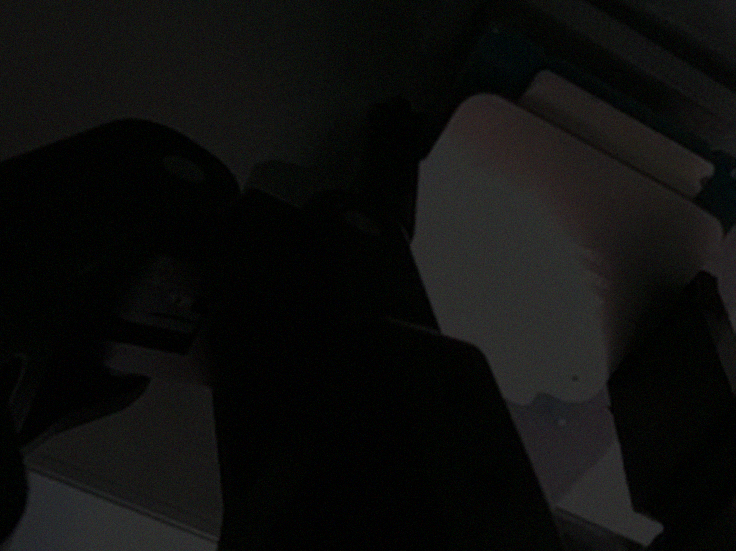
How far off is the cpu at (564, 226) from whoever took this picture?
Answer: approx. 138 mm
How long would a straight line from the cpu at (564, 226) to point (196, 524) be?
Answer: approx. 127 mm
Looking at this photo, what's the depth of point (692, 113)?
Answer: approx. 141 mm
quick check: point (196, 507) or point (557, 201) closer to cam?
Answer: point (557, 201)
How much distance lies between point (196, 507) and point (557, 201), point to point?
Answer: approx. 117 mm
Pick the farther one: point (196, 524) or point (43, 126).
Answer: point (196, 524)
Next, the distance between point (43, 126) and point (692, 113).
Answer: approx. 102 mm
